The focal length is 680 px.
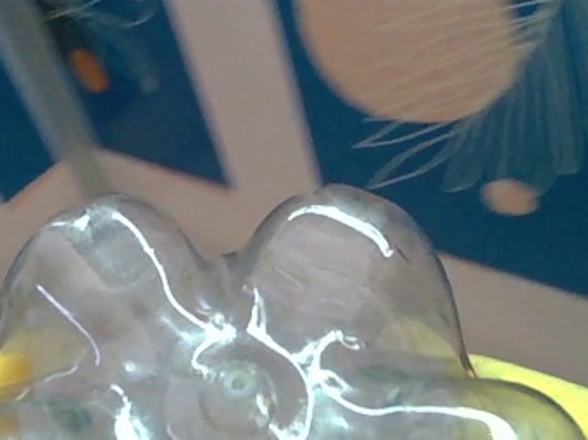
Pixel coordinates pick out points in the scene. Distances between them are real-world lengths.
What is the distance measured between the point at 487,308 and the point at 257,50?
31.0 cm

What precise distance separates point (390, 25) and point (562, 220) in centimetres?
19.2

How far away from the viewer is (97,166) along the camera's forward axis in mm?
920

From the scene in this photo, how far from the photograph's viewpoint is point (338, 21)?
0.514m

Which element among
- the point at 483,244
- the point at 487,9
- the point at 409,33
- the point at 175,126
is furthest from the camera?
the point at 175,126

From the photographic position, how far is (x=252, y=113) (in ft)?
2.137

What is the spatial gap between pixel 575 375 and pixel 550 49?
12.74 inches

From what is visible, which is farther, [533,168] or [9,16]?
[9,16]

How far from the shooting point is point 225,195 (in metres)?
0.782

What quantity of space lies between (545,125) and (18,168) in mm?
648

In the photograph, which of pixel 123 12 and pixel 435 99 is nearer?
pixel 435 99

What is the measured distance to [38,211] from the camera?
89.4cm

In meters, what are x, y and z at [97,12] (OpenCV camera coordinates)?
(-0.210, -0.221, 0.692)

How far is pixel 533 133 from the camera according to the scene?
48.4 centimetres

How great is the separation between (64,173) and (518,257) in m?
0.607

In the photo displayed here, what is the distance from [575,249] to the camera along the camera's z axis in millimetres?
535

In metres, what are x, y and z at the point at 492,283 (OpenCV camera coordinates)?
(0.170, 0.053, 0.615)

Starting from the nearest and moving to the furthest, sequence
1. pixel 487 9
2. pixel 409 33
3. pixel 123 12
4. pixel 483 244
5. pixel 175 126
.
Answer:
pixel 487 9, pixel 409 33, pixel 483 244, pixel 123 12, pixel 175 126

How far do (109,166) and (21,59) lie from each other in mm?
190

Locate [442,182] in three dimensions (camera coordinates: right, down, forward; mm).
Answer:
(120, -32, 566)

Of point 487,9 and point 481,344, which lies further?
point 481,344

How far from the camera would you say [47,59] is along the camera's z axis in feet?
2.646

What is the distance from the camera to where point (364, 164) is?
0.608 metres
